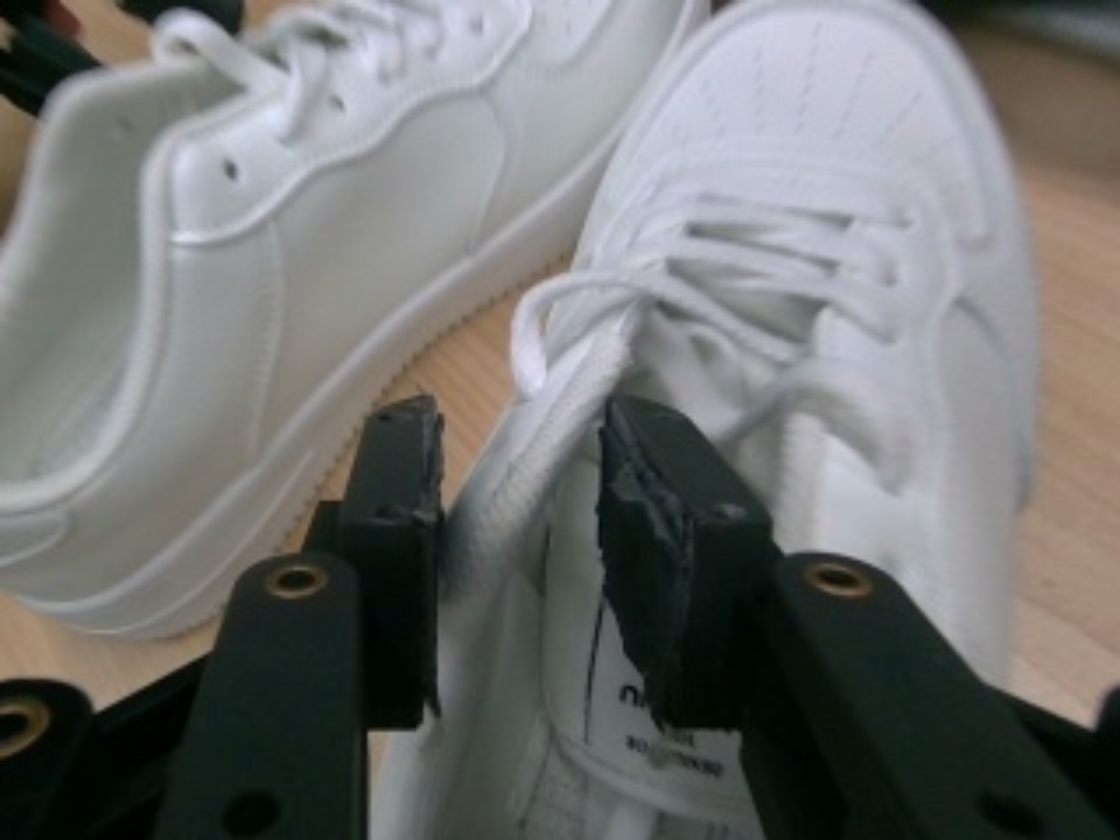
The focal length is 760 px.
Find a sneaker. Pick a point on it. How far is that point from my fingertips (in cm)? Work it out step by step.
Where the fingertips would meet: at (520, 463), depth ≈ 11.2 cm
Sneaker: at (306, 183), depth ≈ 15.9 cm
Forward = object depth - fingertip depth = 15.9 - 11.2 = 4.7 cm
Right of the fingertips ≈ -4.1 cm
Down from the fingertips ≈ -5.6 cm
Distance = √(forward² + right² + down²) = √(4.7² + (-4.1)² + (-5.6)²) = 8.4 cm
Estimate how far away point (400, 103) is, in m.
0.172
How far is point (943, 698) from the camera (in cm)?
5.6
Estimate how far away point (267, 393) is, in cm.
17.7
